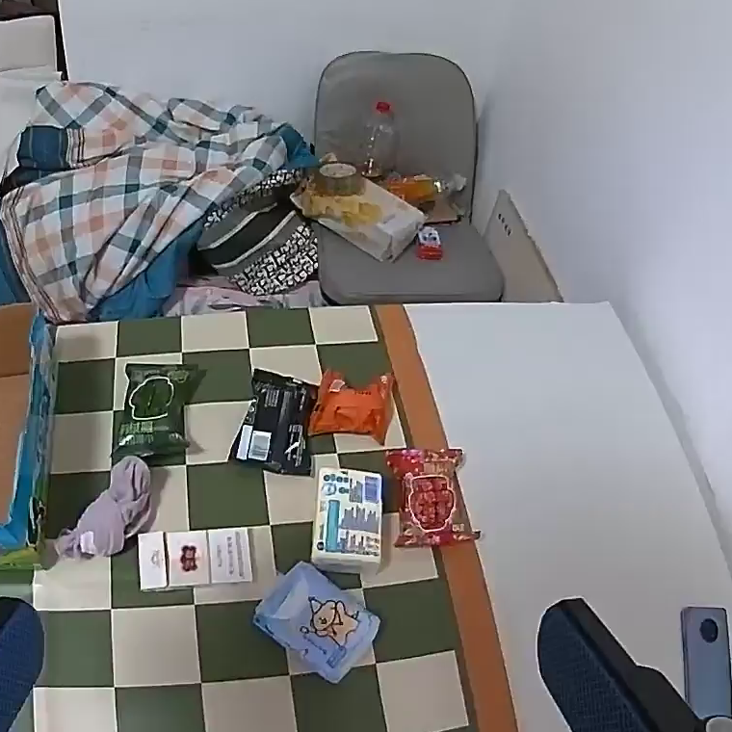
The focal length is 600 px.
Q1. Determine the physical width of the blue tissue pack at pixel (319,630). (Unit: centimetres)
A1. Probably around 11.2 cm.

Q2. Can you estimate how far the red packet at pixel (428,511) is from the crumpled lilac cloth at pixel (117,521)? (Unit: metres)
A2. Looks like 0.308 m.

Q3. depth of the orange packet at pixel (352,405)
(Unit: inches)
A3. About 25.1 in from the camera.

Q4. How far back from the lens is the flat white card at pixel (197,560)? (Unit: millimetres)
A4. Roughly 567 mm from the viewpoint.

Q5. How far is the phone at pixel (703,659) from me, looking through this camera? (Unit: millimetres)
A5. Close to 523 mm.

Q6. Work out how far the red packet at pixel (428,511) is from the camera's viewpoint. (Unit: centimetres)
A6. The red packet at pixel (428,511) sits about 59.2 cm away.

